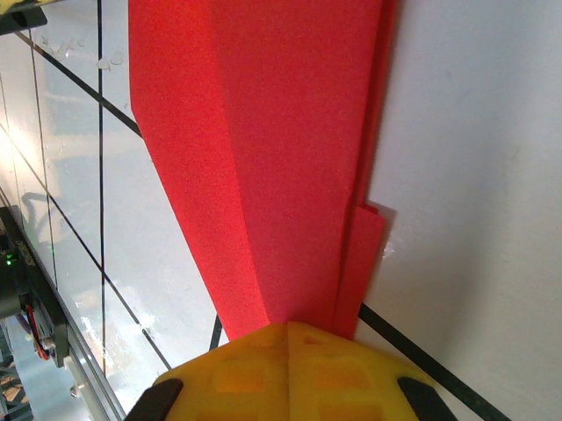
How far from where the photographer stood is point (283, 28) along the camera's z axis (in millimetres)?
69

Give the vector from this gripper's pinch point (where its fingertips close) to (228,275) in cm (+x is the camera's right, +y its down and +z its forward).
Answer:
(-1.8, -1.6, 1.3)

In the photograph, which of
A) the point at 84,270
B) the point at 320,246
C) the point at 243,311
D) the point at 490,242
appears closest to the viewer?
the point at 490,242

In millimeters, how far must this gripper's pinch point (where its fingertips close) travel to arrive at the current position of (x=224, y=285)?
28

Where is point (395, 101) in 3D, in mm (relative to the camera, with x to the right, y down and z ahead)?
(20, -20, 61)

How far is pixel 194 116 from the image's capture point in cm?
9.8

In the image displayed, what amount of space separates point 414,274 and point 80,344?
0.301m

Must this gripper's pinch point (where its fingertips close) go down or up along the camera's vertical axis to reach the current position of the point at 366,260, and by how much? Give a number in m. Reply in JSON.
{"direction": "up", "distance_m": 0.025}

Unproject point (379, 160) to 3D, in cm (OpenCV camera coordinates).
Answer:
(1.9, -1.0, 6.6)

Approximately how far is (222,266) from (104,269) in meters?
0.121

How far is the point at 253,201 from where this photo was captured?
3.48 inches

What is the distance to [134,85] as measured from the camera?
0.117 meters

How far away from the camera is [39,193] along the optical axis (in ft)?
0.884

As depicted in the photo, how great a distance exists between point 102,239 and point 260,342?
0.472ft

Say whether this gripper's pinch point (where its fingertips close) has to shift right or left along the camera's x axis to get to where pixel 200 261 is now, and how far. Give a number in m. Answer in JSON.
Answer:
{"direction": "left", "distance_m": 0.029}

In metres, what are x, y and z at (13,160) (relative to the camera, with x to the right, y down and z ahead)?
(-0.244, -0.049, 0.313)

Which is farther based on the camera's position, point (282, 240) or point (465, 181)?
point (282, 240)

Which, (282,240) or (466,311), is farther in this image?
(282,240)

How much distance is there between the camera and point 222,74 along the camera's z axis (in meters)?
0.085

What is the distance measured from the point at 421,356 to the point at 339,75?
57 mm

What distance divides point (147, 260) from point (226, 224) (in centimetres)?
6.8

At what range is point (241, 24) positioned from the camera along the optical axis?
77mm

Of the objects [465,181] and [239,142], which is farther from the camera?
[239,142]

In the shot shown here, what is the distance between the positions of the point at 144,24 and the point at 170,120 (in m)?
0.030

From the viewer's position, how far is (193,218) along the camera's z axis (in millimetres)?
112

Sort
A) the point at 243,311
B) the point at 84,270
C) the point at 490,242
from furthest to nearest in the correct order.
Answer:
1. the point at 84,270
2. the point at 243,311
3. the point at 490,242

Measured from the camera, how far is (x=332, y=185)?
71 millimetres
